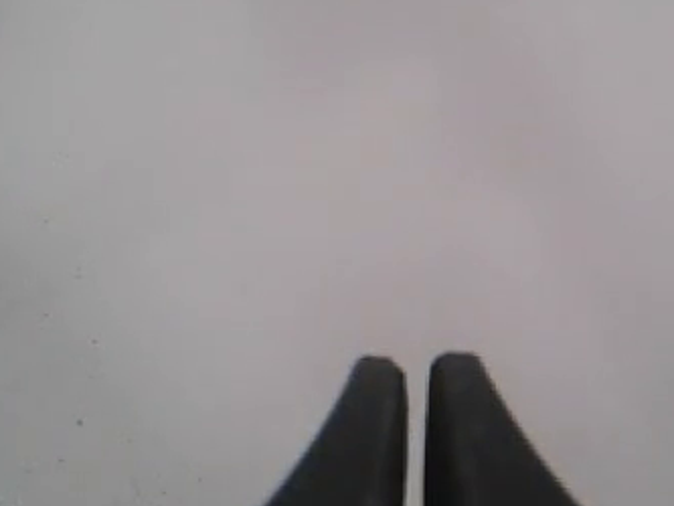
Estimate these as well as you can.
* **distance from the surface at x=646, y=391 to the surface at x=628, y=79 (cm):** 20.4
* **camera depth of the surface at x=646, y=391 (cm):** 65.1
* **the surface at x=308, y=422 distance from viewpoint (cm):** 71.8
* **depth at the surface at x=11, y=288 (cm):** 76.3
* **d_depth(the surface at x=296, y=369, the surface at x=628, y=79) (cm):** 9.6
